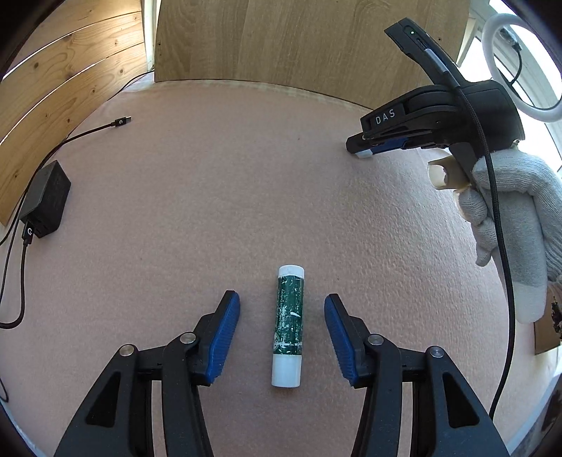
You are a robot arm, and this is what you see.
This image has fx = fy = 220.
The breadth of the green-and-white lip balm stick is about 0.6 inches.
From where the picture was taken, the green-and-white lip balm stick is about 4.0 inches away.
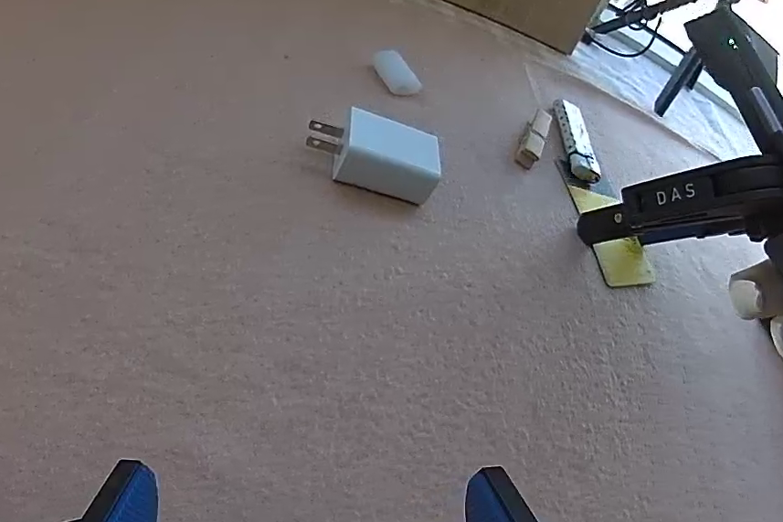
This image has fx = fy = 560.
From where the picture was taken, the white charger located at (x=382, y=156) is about 9.6 inches away.
